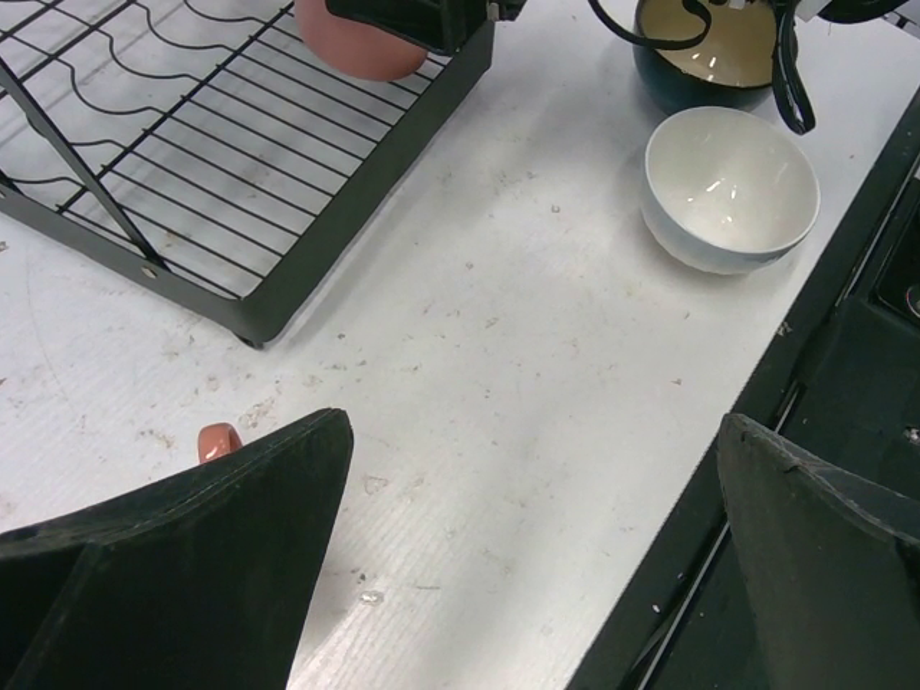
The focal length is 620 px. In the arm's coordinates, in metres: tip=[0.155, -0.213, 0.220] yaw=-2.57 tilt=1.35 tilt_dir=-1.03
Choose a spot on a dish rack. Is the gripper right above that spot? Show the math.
Dish rack: pixel (161, 135)
Spot straight below the gripper: (484, 555)
Offset right in the image: about -0.240 m
Offset up in the image: about 0.267 m
Image right, in the arm's axes = (cos(yaw), sin(yaw)) = (cos(-2.57), sin(-2.57)) = (-0.841, -0.541)
Image up, in the arm's axes = (-sin(yaw), cos(yaw)) = (0.541, -0.841)
Move = offset right * image right + offset up * image up = -0.240 * (-0.841, -0.541) + 0.267 * (0.541, -0.841) = (0.346, -0.095) m
Target = tip + move = (0.155, -0.213) + (0.346, -0.095) = (0.501, -0.308) m
Length of the move = sqrt(0.346^2 + (-0.095)^2) = 0.359 m
Lined up (within 0.02 m)? 0.359 >= 0.02, so no
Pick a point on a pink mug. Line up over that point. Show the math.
Pink mug: pixel (373, 56)
Spot straight below the gripper: (484, 555)
Offset right in the image: about -0.088 m
Offset up in the image: about 0.263 m
Image right, in the arm's axes = (cos(yaw), sin(yaw)) = (cos(-2.57), sin(-2.57)) = (-0.841, -0.541)
Image up, in the arm's axes = (-sin(yaw), cos(yaw)) = (0.541, -0.841)
Move = offset right * image right + offset up * image up = -0.088 * (-0.841, -0.541) + 0.263 * (0.541, -0.841) = (0.216, -0.174) m
Target = tip + move = (0.155, -0.213) + (0.216, -0.174) = (0.371, -0.387) m
Length of the move = sqrt(0.216^2 + (-0.174)^2) = 0.277 m
Already lined up (within 0.02 m)? 0.277 >= 0.02, so no
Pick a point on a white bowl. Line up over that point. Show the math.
White bowl: pixel (733, 187)
Spot straight below the gripper: (484, 555)
Offset right in the image: about 0.157 m
Offset up in the image: about 0.250 m
Image right, in the arm's axes = (cos(yaw), sin(yaw)) = (cos(-2.57), sin(-2.57)) = (-0.841, -0.541)
Image up, in the arm's axes = (-sin(yaw), cos(yaw)) = (0.541, -0.841)
Move = offset right * image right + offset up * image up = 0.157 * (-0.841, -0.541) + 0.250 * (0.541, -0.841) = (0.003, -0.295) m
Target = tip + move = (0.155, -0.213) + (0.003, -0.295) = (0.158, -0.508) m
Length of the move = sqrt(0.003^2 + (-0.295)^2) = 0.295 m
Already lined up (within 0.02 m)? 0.295 >= 0.02, so no
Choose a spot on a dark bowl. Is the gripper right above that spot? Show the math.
Dark bowl: pixel (677, 71)
Spot straight below the gripper: (484, 555)
Offset right in the image: about 0.109 m
Offset up in the image: about 0.315 m
Image right, in the arm's axes = (cos(yaw), sin(yaw)) = (cos(-2.57), sin(-2.57)) = (-0.841, -0.541)
Image up, in the arm's axes = (-sin(yaw), cos(yaw)) = (0.541, -0.841)
Move = offset right * image right + offset up * image up = 0.109 * (-0.841, -0.541) + 0.315 * (0.541, -0.841) = (0.079, -0.324) m
Target = tip + move = (0.155, -0.213) + (0.079, -0.324) = (0.234, -0.537) m
Length of the move = sqrt(0.079^2 + (-0.324)^2) = 0.333 m
Lined up (within 0.02 m)? 0.333 >= 0.02, so no
